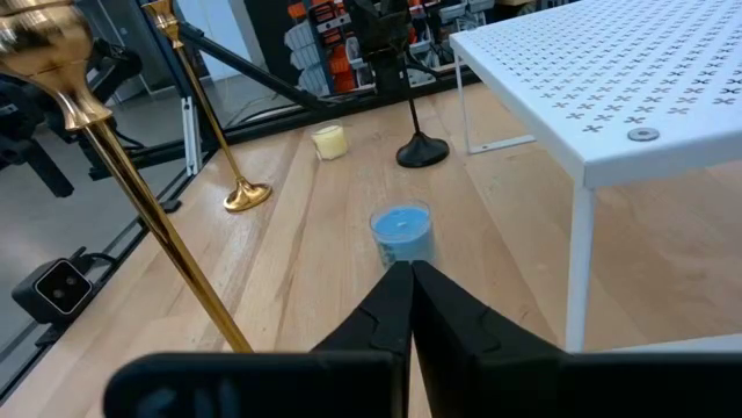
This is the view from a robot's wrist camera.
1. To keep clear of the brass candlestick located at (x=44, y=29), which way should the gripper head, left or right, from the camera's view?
Right.
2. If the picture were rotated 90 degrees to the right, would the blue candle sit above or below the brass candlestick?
Below.
